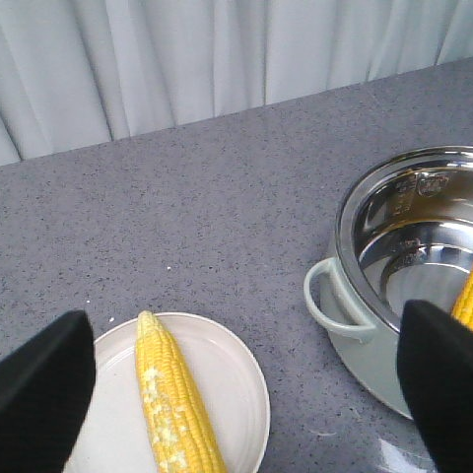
Prompt: Along the approach direction, how far is the white plate seen at (112, 442) past the fingertips?
a: 23 centimeters
b: 12 centimeters
Response: a: 23 centimeters

Prompt: how far left right up down to get on the white plate seen at (112, 442)
a: 11 centimeters right / 27 centimeters up
b: 11 centimeters left / 27 centimeters up
c: 11 centimeters left / 27 centimeters down
d: 11 centimeters right / 27 centimeters down
Response: c: 11 centimeters left / 27 centimeters down

